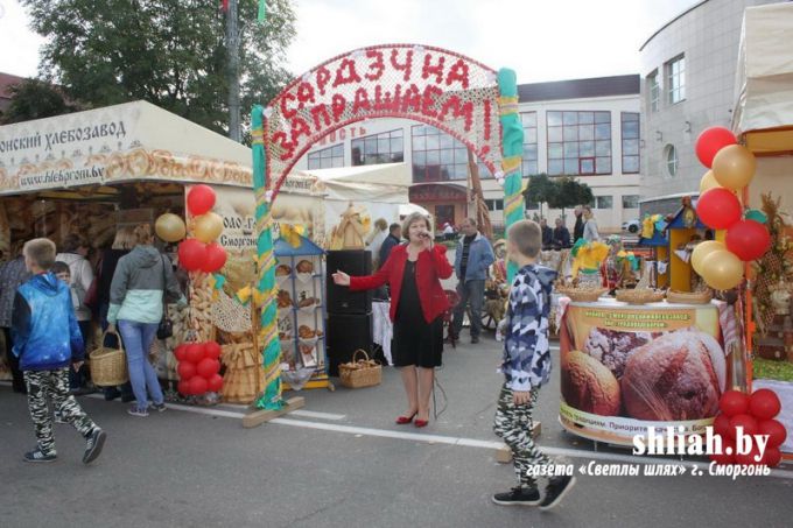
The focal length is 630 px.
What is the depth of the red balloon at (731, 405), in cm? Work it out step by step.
Opposite edges: (718, 403), (749, 403)
True span ≈ 21.2 cm
Span in pixels = 749 - 718 = 31 px
Distance = focal length · true span / span in pixels = 630 · 21.2 / 31 = 430.8 cm
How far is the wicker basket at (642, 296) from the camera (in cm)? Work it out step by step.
Opposite edges: (615, 296), (664, 296)
True span ≈ 36.8 cm
Span in pixels = 664 - 615 = 49 px
Distance = focal length · true span / span in pixels = 630 · 36.8 / 49 = 473.1 cm
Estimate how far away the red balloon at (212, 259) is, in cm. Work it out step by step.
Opposite edges: (213, 242), (213, 272)
True span ≈ 31.7 cm
Span in pixels = 272 - 242 = 30 px
Distance = focal length · true span / span in pixels = 630 · 31.7 / 30 = 665.7 cm
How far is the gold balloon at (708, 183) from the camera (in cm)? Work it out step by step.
Opposite edges: (699, 192), (719, 184)
True span ≈ 17.0 cm
Span in pixels = √((719 - 699)² + (192 - 184)²) = 22 px
Distance = focal length · true span / span in pixels = 630 · 17.0 / 22 = 486.8 cm
